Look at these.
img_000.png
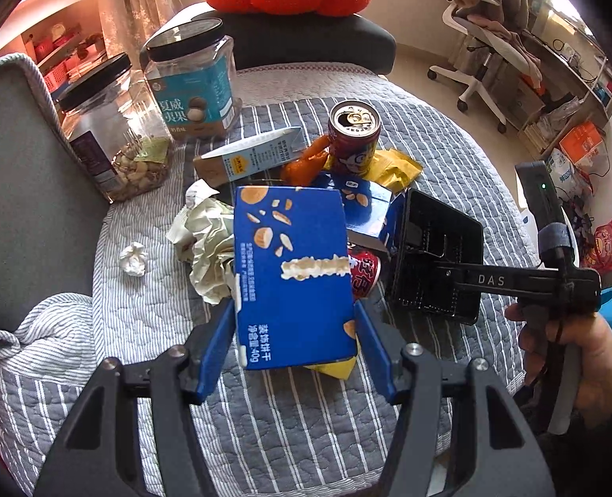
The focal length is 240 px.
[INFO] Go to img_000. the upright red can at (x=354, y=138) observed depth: 198 mm
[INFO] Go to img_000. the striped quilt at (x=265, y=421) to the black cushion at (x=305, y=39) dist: 590 mm
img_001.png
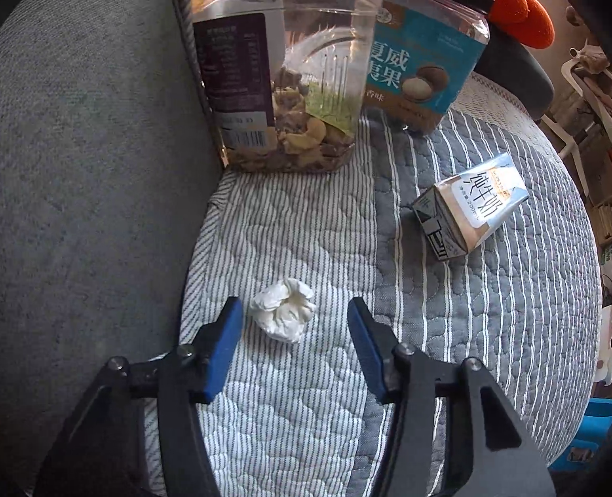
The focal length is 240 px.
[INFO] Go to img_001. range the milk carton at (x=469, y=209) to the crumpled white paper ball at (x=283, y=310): 132 mm
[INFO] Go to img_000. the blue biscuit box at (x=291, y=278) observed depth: 112 mm
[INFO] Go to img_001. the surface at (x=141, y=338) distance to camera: 82 mm
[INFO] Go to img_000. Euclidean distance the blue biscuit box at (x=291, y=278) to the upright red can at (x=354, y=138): 149 mm
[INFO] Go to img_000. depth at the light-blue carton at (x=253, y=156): 230 mm
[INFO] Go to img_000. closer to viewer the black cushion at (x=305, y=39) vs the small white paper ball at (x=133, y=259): the small white paper ball
